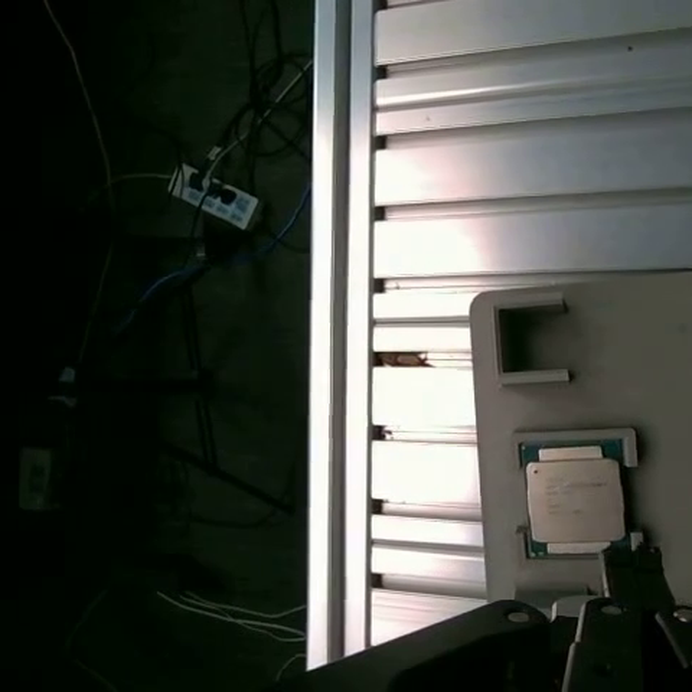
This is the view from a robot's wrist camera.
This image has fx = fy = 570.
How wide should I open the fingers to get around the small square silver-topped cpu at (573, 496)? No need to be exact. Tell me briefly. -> The small square silver-topped cpu at (573, 496): about 4 centimeters.
